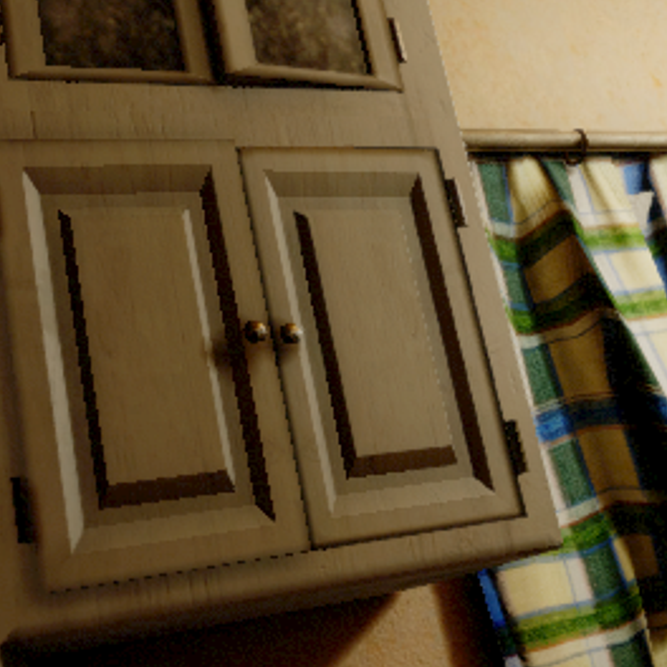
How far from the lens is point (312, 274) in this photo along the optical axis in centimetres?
96

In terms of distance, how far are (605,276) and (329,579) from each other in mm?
1058

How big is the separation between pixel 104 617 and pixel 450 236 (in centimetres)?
61

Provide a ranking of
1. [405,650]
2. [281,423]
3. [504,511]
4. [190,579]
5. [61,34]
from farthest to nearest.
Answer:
1. [405,650]
2. [61,34]
3. [504,511]
4. [281,423]
5. [190,579]

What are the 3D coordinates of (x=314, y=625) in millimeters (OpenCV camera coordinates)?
(-32, 487, 1273)

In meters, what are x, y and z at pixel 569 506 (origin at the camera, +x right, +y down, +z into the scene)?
(0.43, 0.33, 1.47)

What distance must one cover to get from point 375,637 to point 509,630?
8.8 inches

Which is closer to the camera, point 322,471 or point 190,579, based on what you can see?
point 190,579

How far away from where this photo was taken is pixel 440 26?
188cm

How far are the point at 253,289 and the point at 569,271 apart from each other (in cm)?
88

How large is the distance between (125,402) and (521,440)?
0.45 m

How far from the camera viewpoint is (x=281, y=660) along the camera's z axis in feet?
4.05

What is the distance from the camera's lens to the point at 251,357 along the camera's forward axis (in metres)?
0.87

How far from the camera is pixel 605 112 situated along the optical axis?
6.35ft

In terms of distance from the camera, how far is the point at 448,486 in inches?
35.7

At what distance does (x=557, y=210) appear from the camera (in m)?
1.63

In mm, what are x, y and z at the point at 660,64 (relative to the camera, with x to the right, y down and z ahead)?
(764, -604, 2051)

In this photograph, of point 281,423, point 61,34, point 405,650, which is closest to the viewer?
point 281,423

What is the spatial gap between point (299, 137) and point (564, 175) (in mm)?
856

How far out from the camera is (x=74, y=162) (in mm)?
902

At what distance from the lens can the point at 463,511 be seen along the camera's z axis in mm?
889

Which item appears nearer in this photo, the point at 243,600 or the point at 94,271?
the point at 243,600
